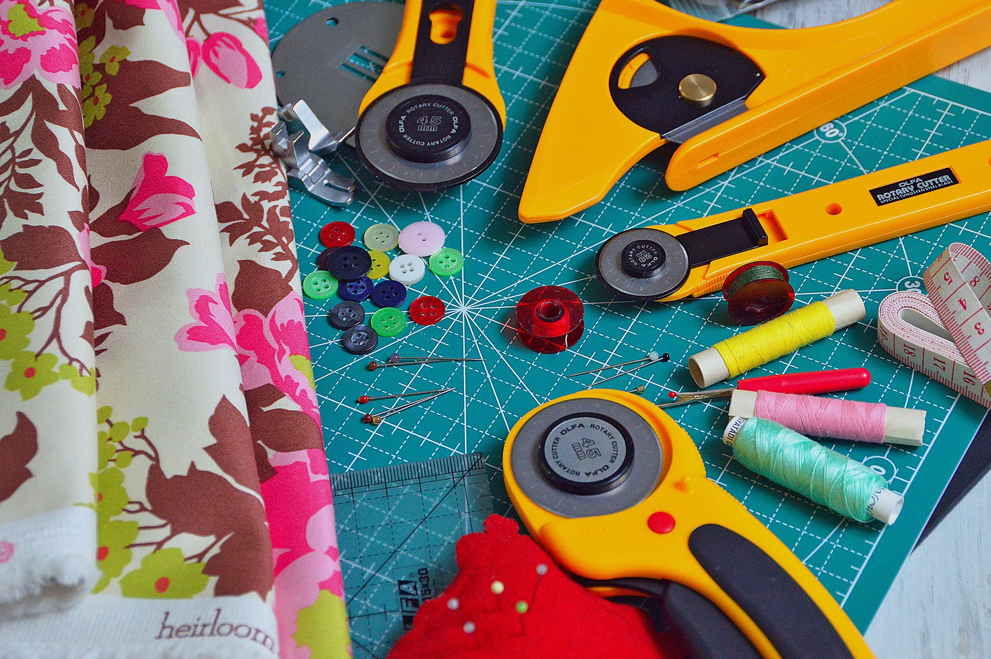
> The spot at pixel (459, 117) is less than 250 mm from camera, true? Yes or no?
No.
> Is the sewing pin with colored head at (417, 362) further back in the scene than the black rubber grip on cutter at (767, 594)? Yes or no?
Yes.
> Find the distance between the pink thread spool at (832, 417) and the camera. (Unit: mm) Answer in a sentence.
That's 408 mm.
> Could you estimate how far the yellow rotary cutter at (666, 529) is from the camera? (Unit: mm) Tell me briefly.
378 mm.
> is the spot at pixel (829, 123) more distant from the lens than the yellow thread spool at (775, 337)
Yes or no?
Yes.
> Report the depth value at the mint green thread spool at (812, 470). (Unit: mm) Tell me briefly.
Somewhere near 394 mm.
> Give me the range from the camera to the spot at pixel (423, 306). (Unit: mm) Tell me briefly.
About 452 mm from the camera.
